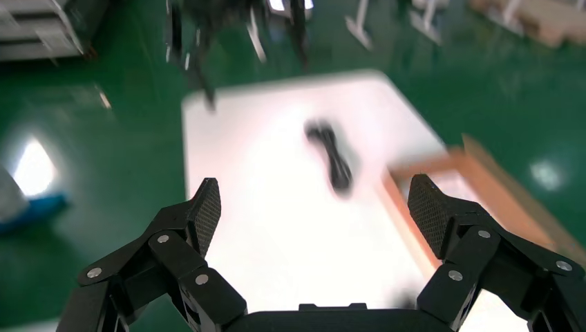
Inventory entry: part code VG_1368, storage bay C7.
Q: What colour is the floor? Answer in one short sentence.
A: The floor is green.
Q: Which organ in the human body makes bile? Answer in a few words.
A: The liver
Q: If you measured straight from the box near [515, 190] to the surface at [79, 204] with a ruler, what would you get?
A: Around 33.3 inches
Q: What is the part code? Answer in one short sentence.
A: The part code is VG_1368.
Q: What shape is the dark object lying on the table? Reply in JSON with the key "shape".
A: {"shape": "elongated"}
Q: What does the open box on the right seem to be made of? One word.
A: Cardboard
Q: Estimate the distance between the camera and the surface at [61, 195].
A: Around 23.3 inches
